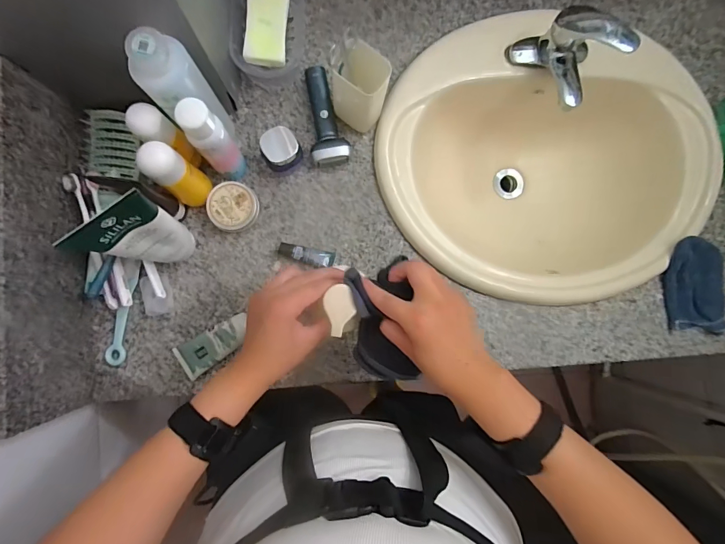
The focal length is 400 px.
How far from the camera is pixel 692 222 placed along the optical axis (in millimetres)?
606

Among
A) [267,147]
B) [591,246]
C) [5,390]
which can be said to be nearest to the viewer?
[5,390]

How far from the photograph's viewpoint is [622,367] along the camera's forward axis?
120.3 centimetres

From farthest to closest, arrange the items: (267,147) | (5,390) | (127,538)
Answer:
(267,147) > (5,390) > (127,538)

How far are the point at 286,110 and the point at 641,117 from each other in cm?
54.5

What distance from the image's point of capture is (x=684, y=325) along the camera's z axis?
60.0cm

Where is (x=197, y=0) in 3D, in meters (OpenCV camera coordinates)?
(-0.200, -0.328, 0.479)

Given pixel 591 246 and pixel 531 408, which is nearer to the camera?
pixel 531 408

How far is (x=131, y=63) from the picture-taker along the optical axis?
397 millimetres

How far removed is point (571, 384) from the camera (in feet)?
4.463

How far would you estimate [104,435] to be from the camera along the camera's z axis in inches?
23.00

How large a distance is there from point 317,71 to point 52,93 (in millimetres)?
343

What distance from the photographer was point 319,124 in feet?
1.880

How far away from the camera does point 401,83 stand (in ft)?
1.993

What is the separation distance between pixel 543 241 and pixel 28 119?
0.783 meters

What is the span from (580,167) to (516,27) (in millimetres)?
245

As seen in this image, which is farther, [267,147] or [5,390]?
[267,147]

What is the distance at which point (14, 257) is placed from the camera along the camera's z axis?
43.4 centimetres

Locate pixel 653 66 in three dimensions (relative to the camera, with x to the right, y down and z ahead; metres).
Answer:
(0.439, -0.310, 0.599)

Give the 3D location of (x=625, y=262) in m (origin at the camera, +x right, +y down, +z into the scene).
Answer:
(0.412, -0.016, 0.622)

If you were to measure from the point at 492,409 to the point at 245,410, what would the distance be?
0.763 ft

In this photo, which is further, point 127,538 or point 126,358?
point 126,358

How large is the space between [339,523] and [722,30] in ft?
2.939
